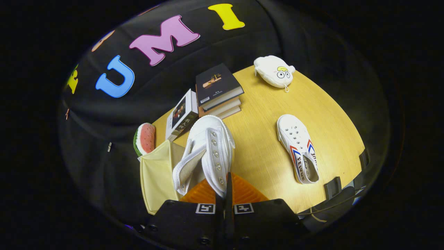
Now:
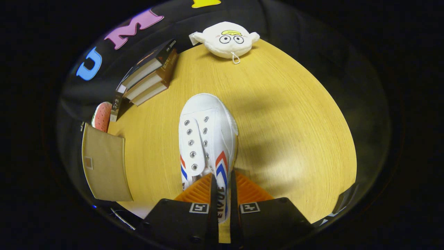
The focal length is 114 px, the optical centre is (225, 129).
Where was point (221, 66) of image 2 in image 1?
[277, 94]
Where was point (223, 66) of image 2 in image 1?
[279, 94]
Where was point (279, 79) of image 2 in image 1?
[314, 102]
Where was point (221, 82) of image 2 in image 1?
[285, 106]
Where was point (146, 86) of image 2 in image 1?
[224, 108]
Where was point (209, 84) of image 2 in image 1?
[278, 107]
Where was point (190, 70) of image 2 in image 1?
[253, 96]
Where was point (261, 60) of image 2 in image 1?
[299, 88]
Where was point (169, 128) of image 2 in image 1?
[263, 138]
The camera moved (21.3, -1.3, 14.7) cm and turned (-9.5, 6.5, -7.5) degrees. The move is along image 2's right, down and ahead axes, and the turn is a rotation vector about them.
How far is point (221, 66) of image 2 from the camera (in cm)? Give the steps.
Match in image 1: (277, 94)
Lens distortion: too large to triangulate
Depth ≈ 26.8 cm
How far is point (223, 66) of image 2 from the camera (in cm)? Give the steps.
Match in image 1: (279, 94)
Lens distortion: too large to triangulate
Depth ≈ 26.5 cm
